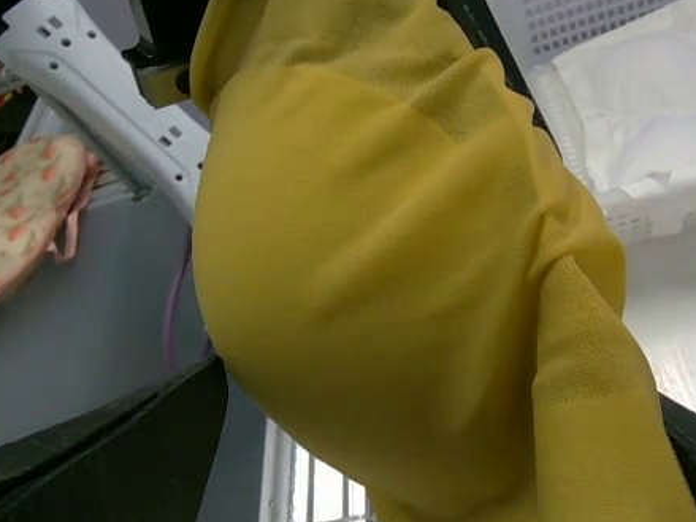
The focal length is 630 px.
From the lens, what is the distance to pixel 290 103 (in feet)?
0.380

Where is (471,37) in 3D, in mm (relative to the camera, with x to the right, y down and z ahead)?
(25, -44, 123)

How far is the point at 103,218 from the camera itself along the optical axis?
0.845m

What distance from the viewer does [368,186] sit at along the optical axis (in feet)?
0.349

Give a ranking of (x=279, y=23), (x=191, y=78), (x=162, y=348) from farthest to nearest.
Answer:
1. (x=162, y=348)
2. (x=191, y=78)
3. (x=279, y=23)

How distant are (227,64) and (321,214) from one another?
0.172ft

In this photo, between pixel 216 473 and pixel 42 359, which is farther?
pixel 42 359

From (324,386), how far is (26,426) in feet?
2.141

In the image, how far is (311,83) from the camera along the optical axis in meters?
0.114

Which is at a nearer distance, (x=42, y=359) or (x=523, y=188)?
(x=523, y=188)

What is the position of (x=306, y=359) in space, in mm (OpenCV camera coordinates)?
(-7, 18, 113)

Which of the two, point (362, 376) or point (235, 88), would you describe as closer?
point (362, 376)

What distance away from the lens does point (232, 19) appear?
0.138 metres

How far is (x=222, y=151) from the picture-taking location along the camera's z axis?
0.423 feet

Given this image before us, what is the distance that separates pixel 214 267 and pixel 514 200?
0.058 meters

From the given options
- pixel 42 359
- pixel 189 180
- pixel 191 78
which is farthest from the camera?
pixel 42 359

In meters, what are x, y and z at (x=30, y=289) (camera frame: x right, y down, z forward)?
(-0.388, 0.036, 0.812)

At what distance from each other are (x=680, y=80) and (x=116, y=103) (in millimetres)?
490

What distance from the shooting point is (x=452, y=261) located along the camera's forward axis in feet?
0.334

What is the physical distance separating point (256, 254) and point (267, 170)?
1.5 centimetres

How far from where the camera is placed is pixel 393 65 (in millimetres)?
110

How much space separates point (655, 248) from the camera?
0.491 meters

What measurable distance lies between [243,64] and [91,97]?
1.224 ft
